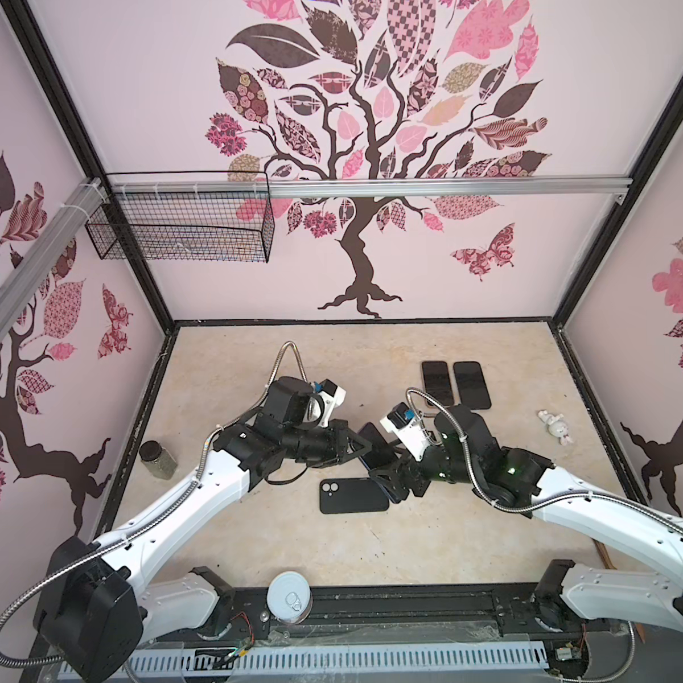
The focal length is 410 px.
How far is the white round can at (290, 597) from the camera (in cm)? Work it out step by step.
Real span ≈ 8.1 cm
Edges: (267, 597), (313, 597)
Apparent span = 313 − 267 = 46 px
Depth = focal length × real span / apparent span = 410 × 8.1 / 46 = 72.2 cm
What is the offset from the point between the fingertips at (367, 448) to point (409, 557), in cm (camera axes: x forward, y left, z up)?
7.6, -8.8, -23.5
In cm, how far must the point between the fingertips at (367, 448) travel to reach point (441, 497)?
26.7
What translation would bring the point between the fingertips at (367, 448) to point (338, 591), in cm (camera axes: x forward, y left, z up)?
3.4, 5.4, -27.9
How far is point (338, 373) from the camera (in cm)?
111.7
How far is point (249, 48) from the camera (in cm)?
74.9
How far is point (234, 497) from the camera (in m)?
0.530
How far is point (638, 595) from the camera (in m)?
0.529
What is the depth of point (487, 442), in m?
0.598
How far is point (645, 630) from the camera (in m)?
0.740
